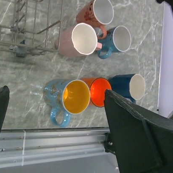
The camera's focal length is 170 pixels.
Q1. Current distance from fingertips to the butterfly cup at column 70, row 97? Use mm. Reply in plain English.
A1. Close to 327 mm.

